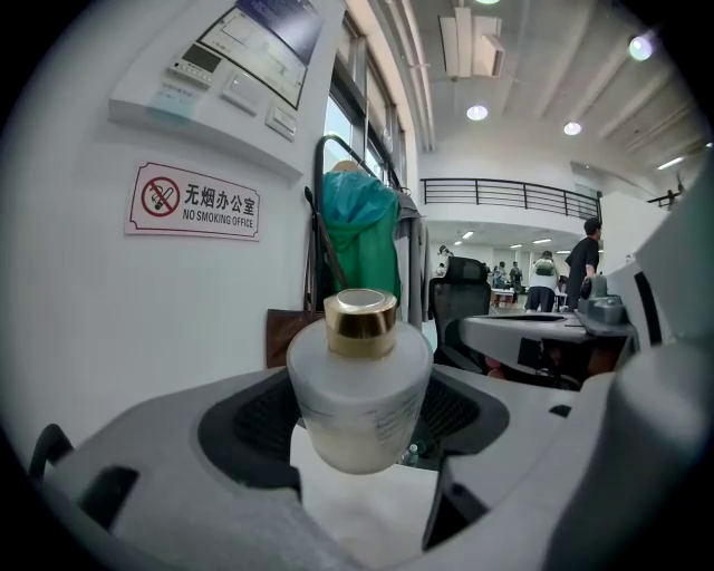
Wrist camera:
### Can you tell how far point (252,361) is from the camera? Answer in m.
0.331 m.

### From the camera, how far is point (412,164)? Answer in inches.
144.2 in.

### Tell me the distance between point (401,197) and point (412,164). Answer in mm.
4372 mm.

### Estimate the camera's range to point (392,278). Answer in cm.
54.4 cm.

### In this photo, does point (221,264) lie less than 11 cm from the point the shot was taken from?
No.

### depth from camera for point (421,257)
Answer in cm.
92.9 cm.

